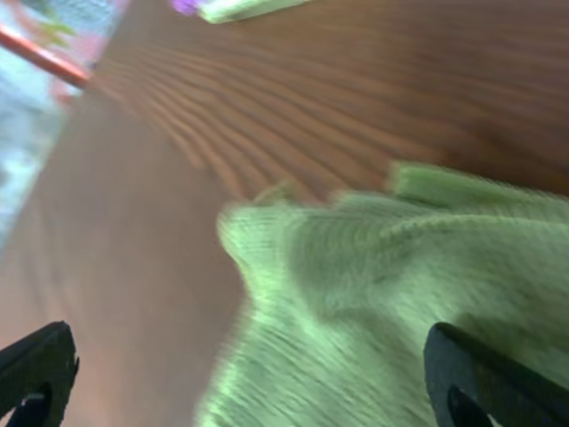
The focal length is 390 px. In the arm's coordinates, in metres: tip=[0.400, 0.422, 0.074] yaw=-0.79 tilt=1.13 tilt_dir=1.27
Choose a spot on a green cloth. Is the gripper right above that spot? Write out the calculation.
Green cloth: pixel (486, 255)
Going straight down, the gripper lands at: (356, 371)
Gap right in the image ≈ 0.048 m
Gap up in the image ≈ 0.026 m
Image right, in the arm's axes = (cos(yaw), sin(yaw)) = (cos(-0.79), sin(-0.79)) = (0.704, -0.710)
Image up, in the arm's axes = (-sin(yaw), cos(yaw)) = (0.710, 0.704)
Move = gap right × image right + gap up × image up = 0.048 × (0.704, -0.710) + 0.026 × (0.710, 0.704) = (0.052, -0.016) m
New position = tip + move = (0.400, 0.422) + (0.052, -0.016) = (0.452, 0.406) m
Distance to move = √(0.052² + (-0.016)²) = 0.054 m
Lined up (within 0.02 m)? 0.054 ≥ 0.02, so no
